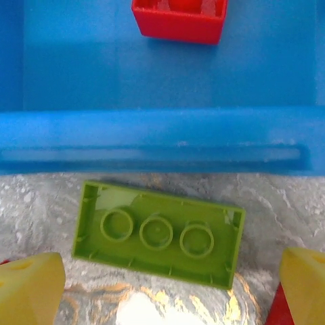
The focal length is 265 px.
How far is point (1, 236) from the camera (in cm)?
12.2
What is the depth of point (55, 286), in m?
0.09
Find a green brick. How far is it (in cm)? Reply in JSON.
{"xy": [158, 233], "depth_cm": 10.7}
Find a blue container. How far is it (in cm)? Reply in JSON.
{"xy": [154, 133], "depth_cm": 5.9}
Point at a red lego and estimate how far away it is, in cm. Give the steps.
Position in the image: (179, 20)
Edges: (136, 22), (224, 22)
Apparent size = 224 - 136 = 88 px
Physical size: about 3.2 cm
Depth = focal length * physical size / apparent size = 265 * 3.2 / 88 = 9.6 cm
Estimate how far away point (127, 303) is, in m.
0.12
